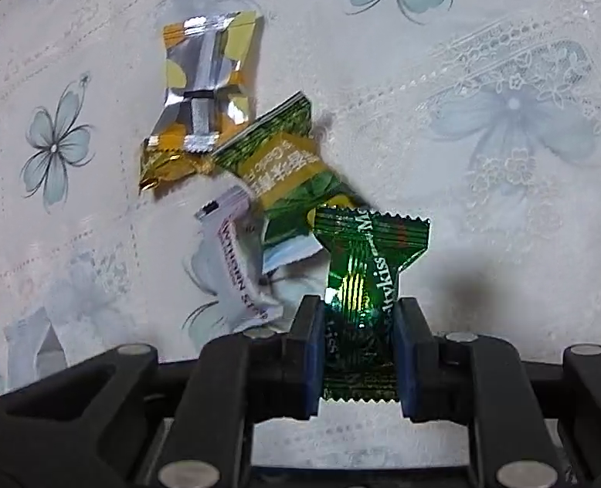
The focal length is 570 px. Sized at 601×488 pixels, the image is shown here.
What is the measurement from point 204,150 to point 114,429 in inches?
8.31

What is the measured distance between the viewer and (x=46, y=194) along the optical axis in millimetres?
350

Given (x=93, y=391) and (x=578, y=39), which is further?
(x=578, y=39)

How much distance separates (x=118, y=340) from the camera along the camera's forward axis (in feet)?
1.003

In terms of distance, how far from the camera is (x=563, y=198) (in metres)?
0.206

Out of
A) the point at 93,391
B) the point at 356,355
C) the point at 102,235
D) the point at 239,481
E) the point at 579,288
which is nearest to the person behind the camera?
the point at 239,481

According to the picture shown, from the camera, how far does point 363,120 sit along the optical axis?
25.0 cm

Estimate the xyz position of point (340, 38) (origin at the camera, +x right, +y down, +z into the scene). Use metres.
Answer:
(0.018, -0.096, 0.260)

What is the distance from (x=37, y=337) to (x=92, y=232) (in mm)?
84

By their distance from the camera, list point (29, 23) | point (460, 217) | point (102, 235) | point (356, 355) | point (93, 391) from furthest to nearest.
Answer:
point (29, 23) > point (102, 235) > point (460, 217) > point (356, 355) > point (93, 391)

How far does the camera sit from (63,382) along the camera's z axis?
84 mm

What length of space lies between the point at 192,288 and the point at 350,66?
0.432 ft

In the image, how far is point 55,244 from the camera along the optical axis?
1.114 ft

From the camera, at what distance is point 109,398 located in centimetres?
8.0

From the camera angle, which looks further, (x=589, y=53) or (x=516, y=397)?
(x=589, y=53)

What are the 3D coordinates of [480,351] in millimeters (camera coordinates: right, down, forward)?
(30, 19, 95)

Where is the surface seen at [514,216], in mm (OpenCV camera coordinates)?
(83, -10, 215)

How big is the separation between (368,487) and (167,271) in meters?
0.246

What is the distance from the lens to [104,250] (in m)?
0.317

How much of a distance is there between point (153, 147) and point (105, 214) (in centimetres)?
6.5

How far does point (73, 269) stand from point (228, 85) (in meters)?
0.150

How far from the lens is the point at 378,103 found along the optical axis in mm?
247

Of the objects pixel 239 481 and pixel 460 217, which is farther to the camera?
pixel 460 217
